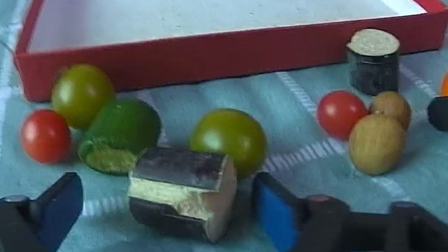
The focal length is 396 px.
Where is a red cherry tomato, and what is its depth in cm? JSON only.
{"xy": [46, 135], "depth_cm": 18.3}
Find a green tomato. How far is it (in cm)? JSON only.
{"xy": [228, 142], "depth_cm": 16.3}
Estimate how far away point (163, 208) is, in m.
0.138
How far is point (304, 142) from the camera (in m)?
0.192
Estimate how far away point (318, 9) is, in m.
0.322
